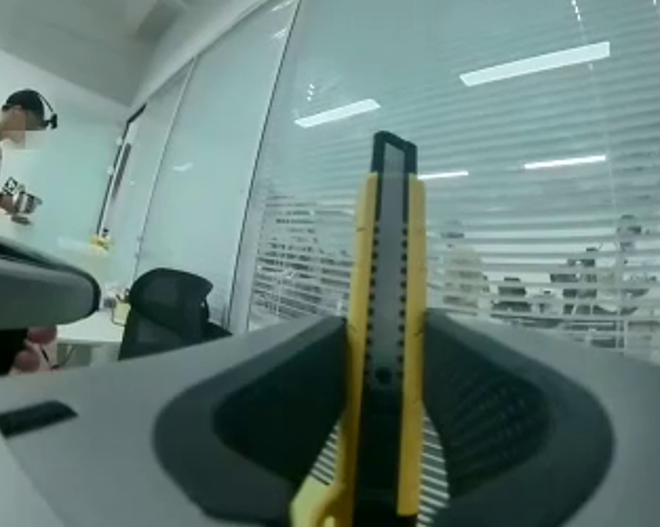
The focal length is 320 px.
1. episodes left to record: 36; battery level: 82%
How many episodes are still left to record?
There are 36 episodes left to record.
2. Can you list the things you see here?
Utility knife, gripper, chair, table, person, glass wall, blinds, lights.
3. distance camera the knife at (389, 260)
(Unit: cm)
12.0 cm
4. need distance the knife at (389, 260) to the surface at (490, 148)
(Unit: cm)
46.3 cm
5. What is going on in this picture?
A gripper holds a yellow and black utility knife upright in an office with glass walls and blinds, while a person in a black cap stands at the left.
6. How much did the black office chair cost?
Can't tell from the photo.
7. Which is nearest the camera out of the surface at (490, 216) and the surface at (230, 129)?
The surface at (490, 216)
